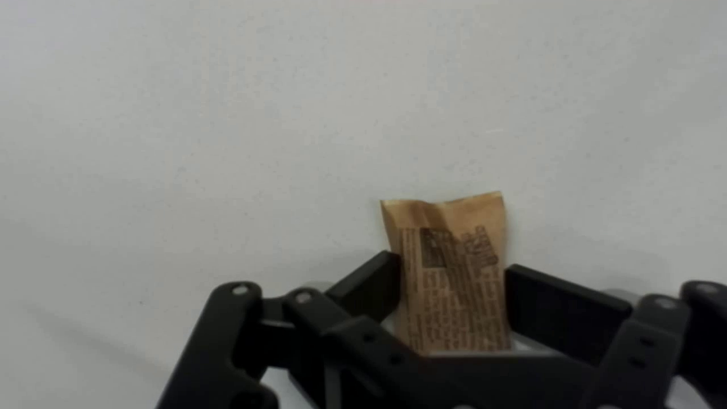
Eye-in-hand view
distance camera to pixel (590, 222) ... 137 millimetres.
pixel (671, 150) depth estimate ... 129 millimetres.
far object pixel (15, 123) vs pixel (580, 385) ... Pixel (15, 123).
pixel (663, 347) camera range ... 87 millimetres.
